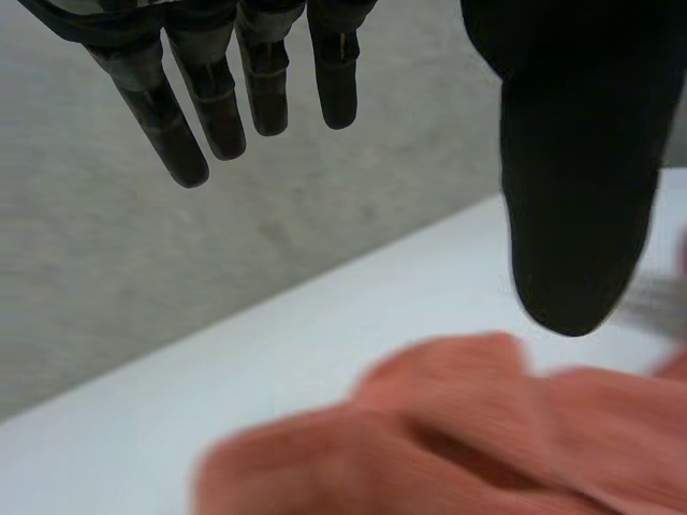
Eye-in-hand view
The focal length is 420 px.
**For this photo, is the spot at (478, 93) or the spot at (69, 323) closer to the camera?**
spot at (69, 323)

**Between the spot at (181, 386) and the spot at (17, 317), what's the distance (cm)? Roughly is fine. Leave out the unit.**
27

**What's the distance from my viewpoint to the spot at (17, 317) (cm)? Roughly is fine. Leave out the unit.**
57

**please estimate depth for the spot at (63, 347)
Answer in cm. Roughly is fine. Leave out the unit.**
59

**Identify the one closer to the camera: the spot at (318, 264) or the spot at (115, 418).**
spot at (115, 418)

